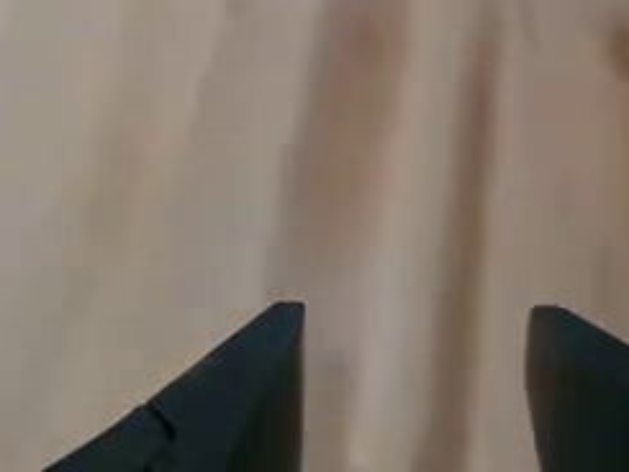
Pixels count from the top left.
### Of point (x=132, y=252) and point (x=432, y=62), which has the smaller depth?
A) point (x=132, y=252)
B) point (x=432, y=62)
A) point (x=132, y=252)

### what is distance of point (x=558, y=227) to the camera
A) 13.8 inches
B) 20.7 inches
A) 13.8 inches

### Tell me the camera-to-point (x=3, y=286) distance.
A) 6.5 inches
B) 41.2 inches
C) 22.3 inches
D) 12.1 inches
D) 12.1 inches

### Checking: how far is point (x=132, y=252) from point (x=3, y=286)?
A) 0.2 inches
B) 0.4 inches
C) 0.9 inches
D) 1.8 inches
D) 1.8 inches

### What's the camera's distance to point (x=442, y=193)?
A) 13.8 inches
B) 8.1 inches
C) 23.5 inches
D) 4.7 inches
A) 13.8 inches

